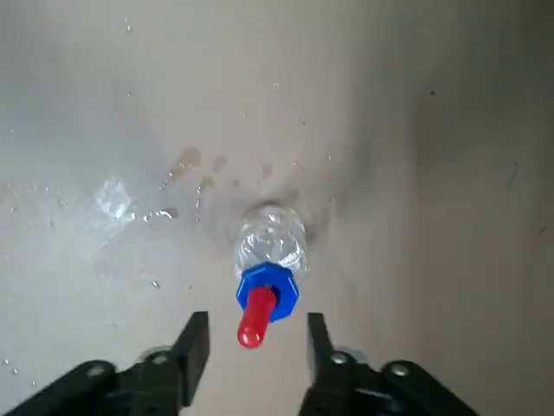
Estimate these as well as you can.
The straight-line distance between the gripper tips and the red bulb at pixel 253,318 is 0.4in.
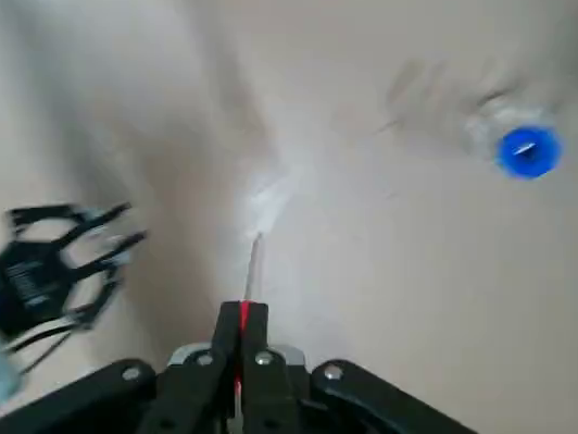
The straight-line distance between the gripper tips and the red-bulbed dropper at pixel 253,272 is 14.5in.
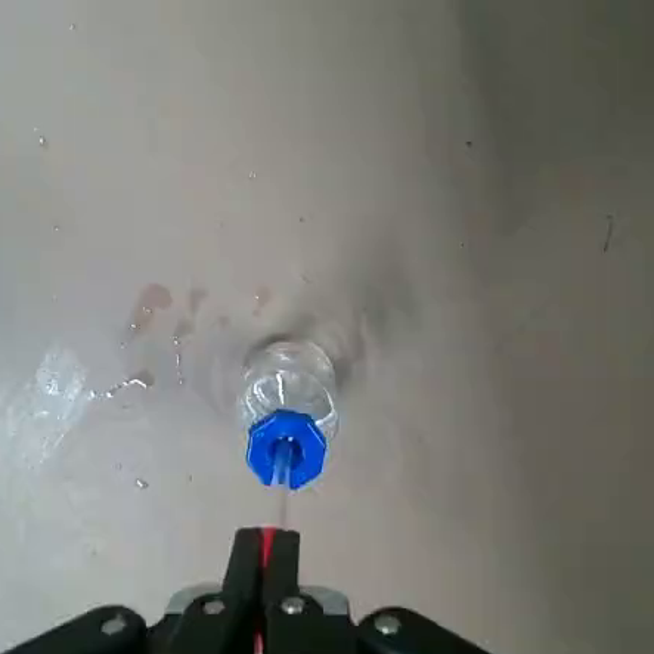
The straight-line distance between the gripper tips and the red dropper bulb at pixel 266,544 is 0.8in.
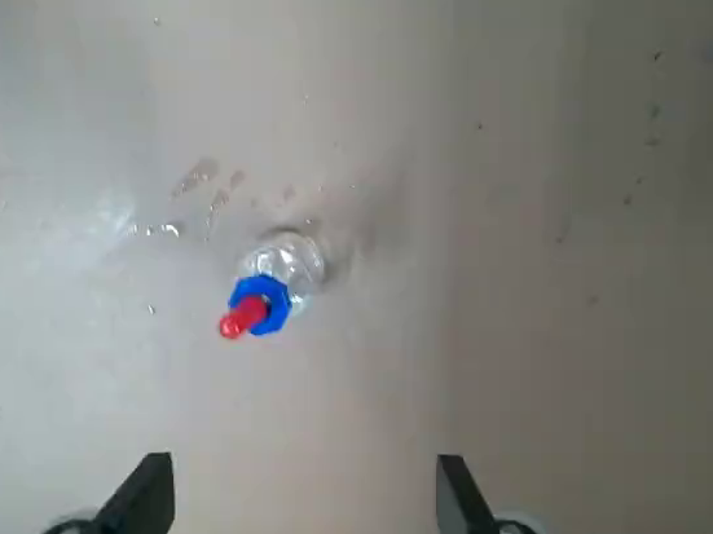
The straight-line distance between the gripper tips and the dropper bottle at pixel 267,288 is 5.7in.
